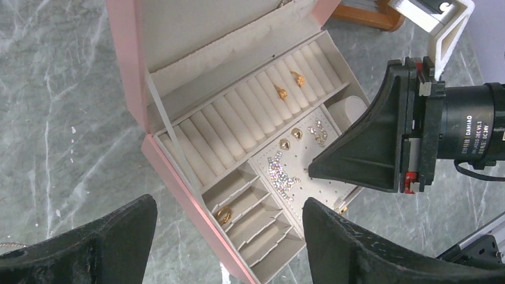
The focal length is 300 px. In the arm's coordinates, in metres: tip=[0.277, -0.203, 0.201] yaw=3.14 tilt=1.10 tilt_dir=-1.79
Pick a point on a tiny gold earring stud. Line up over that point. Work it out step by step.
Tiny gold earring stud: pixel (281, 91)
Where the gripper would land: (166, 209)
Offset right in the image ≈ 0.101 m
Offset up in the image ≈ 0.122 m
Image right, in the arm's axes = (cos(yaw), sin(yaw)) = (cos(3.14), sin(3.14)) = (-1.000, 0.002)
Image up, in the arm's axes = (-sin(yaw), cos(yaw)) = (-0.002, -1.000)
Move = offset right × image right + offset up × image up = 0.101 × (-1.000, 0.002) + 0.122 × (-0.002, -1.000) = (-0.101, -0.122) m
Goal = tip + move = (0.277, -0.203) + (-0.101, -0.122) = (0.176, -0.325) m
Distance to move = √((-0.101)² + (-0.122)²) = 0.158 m
Lined up already (within 0.02 m)? 0.158 ≥ 0.02, so no
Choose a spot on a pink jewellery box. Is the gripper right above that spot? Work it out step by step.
Pink jewellery box: pixel (249, 76)
Where the gripper would land: (166, 209)
Offset right in the image ≈ 0.063 m
Offset up in the image ≈ 0.131 m
Image right, in the arm's axes = (cos(yaw), sin(yaw)) = (cos(3.14), sin(3.14)) = (-1.000, 0.002)
Image up, in the arm's axes = (-sin(yaw), cos(yaw)) = (-0.002, -1.000)
Move = offset right × image right + offset up × image up = 0.063 × (-1.000, 0.002) + 0.131 × (-0.002, -1.000) = (-0.063, -0.131) m
Goal = tip + move = (0.277, -0.203) + (-0.063, -0.131) = (0.214, -0.334) m
Distance to move = √((-0.063)² + (-0.131)²) = 0.145 m
Lined up (within 0.02 m)? 0.145 ≥ 0.02, so no
